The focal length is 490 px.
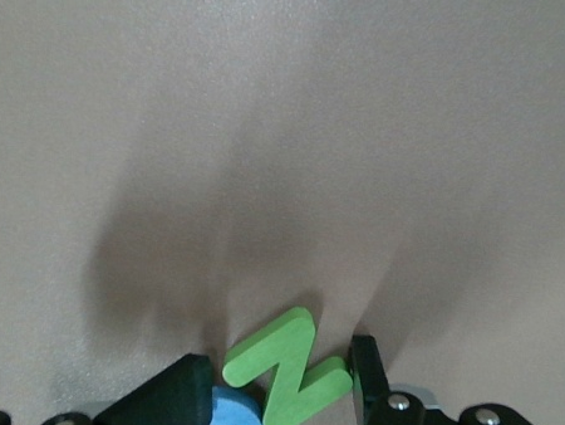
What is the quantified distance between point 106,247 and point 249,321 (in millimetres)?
49

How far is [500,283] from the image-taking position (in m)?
0.15

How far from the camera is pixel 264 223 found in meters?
0.15

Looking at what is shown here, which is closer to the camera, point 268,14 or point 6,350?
point 268,14

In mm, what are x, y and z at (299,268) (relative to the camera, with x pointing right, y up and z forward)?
(5, -17, 152)

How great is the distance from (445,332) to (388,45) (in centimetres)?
9.2

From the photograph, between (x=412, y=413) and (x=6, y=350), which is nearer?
(x=412, y=413)

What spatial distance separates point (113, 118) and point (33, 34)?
0.03m

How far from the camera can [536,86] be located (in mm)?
140

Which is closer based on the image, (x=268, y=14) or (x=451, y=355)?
(x=268, y=14)

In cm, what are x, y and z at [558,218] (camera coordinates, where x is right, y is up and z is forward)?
(8.7, -0.2, 14.8)

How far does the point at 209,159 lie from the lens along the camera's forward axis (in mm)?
145

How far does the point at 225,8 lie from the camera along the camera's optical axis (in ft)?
0.45

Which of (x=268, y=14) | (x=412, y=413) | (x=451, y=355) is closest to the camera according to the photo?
(x=412, y=413)

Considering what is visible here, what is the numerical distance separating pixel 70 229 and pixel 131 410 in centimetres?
6.0

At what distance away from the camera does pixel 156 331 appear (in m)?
0.16

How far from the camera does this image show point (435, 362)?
0.517 feet

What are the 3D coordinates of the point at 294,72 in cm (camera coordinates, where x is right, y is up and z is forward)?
(0.4, 4.1, 14.0)

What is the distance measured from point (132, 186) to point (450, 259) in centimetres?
10.0

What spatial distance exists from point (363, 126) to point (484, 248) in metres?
0.05

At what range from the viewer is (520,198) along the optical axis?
14.7 centimetres

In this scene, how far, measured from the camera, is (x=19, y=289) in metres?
0.15

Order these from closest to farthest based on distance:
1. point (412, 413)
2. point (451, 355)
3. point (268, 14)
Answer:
point (412, 413) < point (268, 14) < point (451, 355)
